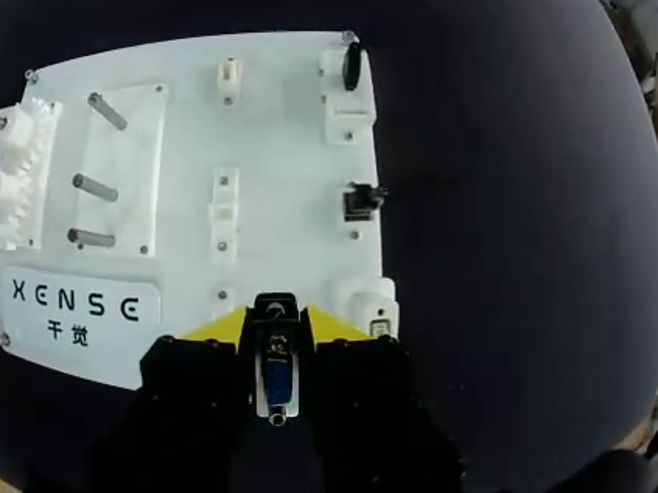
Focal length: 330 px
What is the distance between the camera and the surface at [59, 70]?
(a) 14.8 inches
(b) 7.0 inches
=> b
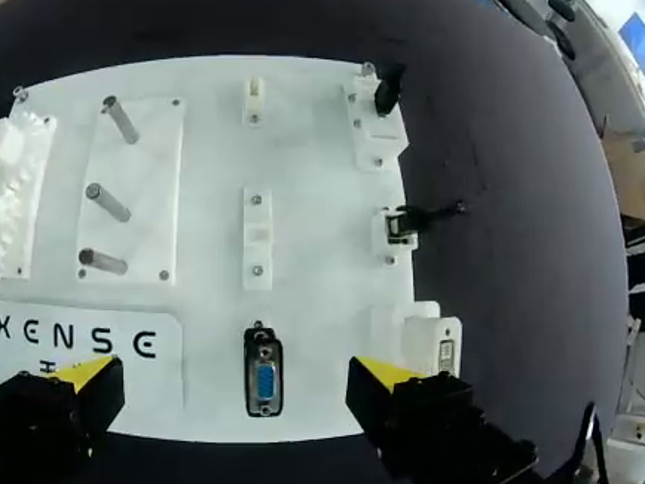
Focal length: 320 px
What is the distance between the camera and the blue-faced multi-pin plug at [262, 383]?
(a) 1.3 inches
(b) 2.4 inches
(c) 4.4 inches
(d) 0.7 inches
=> c
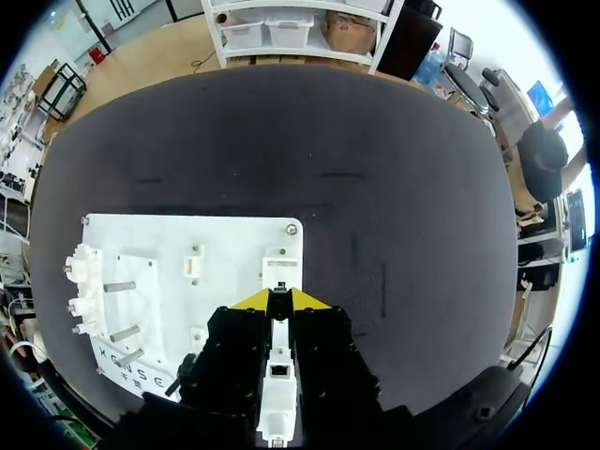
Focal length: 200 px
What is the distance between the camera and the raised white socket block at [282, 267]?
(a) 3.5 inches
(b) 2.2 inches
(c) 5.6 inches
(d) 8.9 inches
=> c
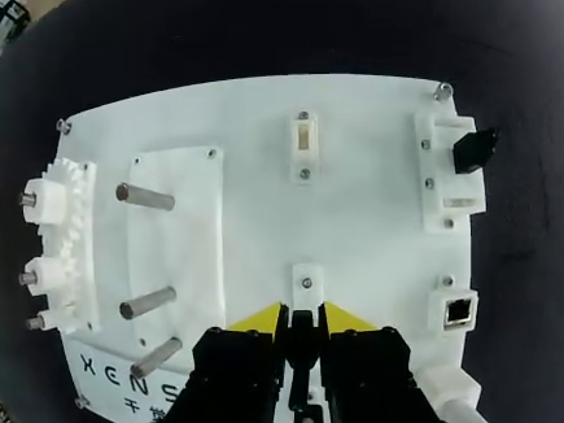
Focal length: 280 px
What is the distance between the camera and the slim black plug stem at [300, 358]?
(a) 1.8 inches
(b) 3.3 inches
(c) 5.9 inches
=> b
